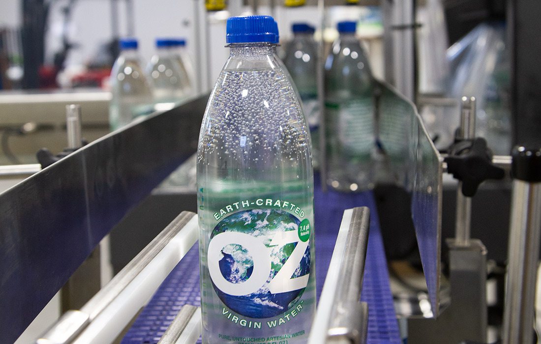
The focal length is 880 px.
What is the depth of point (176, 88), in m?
1.29
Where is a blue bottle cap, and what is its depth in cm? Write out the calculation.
Pixel: (252, 30)
Edges: (226, 29), (277, 30)
Size in pixels = √((277 − 226)² + (30 − 29)²) = 51 px
Real size ≈ 3.2 cm
Distance = focal length × real size / size in pixels = 880 × 3.2 / 51 = 55.2 cm
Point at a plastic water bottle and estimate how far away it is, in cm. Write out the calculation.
Pixel: (349, 112)
Edges: (346, 21), (351, 190)
Size in pixels = √((351 − 346)² + (190 − 21)²) = 169 px
Real size ≈ 21.2 cm
Distance = focal length × real size / size in pixels = 880 × 21.2 / 169 = 110.4 cm
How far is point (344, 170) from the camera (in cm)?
112.8
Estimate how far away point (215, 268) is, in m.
0.54
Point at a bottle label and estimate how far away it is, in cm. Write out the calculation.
Pixel: (260, 258)
Edges: (260, 328), (261, 199)
Size in pixels = √((261 − 260)² + (328 − 199)²) = 129 px
Real size ≈ 7.8 cm
Distance = focal length × real size / size in pixels = 880 × 7.8 / 129 = 53.2 cm
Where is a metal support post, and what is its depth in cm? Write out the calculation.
Pixel: (460, 197)
Edges: (463, 245), (468, 98)
Size in pixels = √((468 − 463)² + (245 − 98)²) = 147 px
Real size ≈ 12.4 cm
Distance = focal length × real size / size in pixels = 880 × 12.4 / 147 = 74.2 cm
